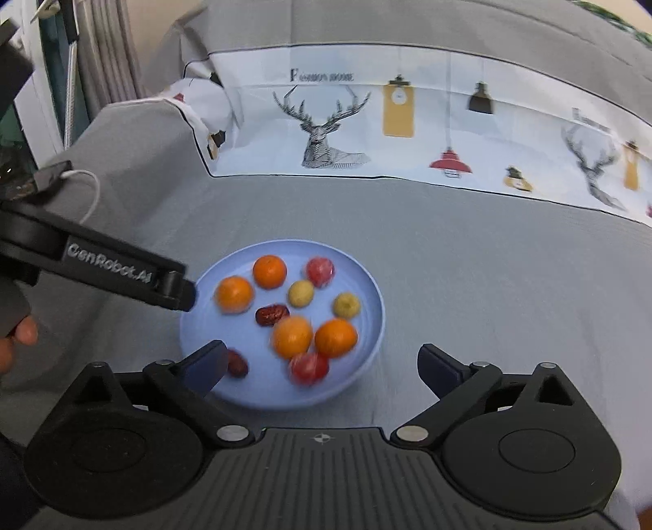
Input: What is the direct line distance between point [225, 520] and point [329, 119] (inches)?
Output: ~24.1 inches
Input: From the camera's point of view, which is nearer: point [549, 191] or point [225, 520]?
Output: point [225, 520]
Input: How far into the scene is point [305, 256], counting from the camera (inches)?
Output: ~13.6 inches
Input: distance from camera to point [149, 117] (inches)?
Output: ~14.8 inches
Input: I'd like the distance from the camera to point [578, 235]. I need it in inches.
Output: ~14.6 inches
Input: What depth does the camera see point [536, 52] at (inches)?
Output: ~14.7 inches
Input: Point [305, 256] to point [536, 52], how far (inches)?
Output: ~24.4 inches
